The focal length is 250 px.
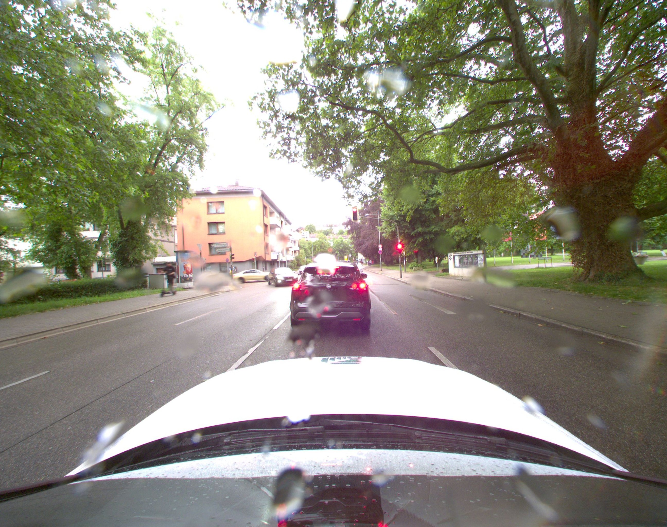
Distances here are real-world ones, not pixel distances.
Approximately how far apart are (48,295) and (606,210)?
81.2ft

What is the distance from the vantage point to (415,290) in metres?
13.9

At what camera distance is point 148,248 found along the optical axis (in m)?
16.6

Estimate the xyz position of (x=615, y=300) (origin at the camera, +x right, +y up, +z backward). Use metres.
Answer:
(7.83, -1.08, -7.05)

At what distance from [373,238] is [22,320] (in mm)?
43500

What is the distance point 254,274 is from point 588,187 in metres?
25.4

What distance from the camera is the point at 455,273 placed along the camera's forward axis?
64.9 ft

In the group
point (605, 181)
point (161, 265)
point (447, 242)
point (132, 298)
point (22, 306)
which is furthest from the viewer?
point (161, 265)

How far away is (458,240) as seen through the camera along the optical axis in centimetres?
3057

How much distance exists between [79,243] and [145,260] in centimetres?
451

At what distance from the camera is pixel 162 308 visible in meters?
11.0

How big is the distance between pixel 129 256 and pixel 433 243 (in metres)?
31.3

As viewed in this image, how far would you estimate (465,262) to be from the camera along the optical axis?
18203 millimetres

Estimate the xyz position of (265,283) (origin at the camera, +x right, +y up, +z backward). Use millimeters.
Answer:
(-6985, -2010, -24027)

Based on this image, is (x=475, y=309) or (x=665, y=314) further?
(x=475, y=309)

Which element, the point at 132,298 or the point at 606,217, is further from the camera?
the point at 132,298

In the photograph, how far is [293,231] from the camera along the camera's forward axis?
70280mm

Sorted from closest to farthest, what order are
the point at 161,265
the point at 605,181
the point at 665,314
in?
the point at 665,314
the point at 605,181
the point at 161,265

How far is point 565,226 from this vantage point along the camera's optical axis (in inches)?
361

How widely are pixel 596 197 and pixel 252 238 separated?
32610 millimetres

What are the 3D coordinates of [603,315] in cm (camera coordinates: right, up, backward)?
(617, -122, -581)

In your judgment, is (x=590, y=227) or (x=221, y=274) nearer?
(x=590, y=227)

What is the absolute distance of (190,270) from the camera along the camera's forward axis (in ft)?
69.6
